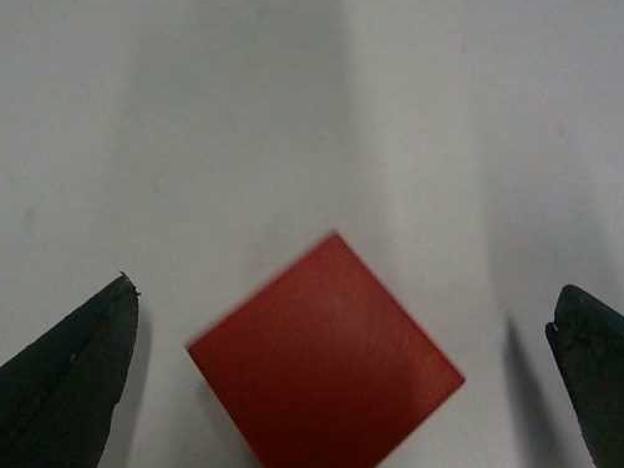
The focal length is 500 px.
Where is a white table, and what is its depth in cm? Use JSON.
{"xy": [141, 61], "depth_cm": 14.2}
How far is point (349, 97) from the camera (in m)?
0.139
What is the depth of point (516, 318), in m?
0.116
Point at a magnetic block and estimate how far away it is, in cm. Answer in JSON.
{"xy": [326, 366], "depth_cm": 8.5}
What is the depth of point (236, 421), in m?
0.082
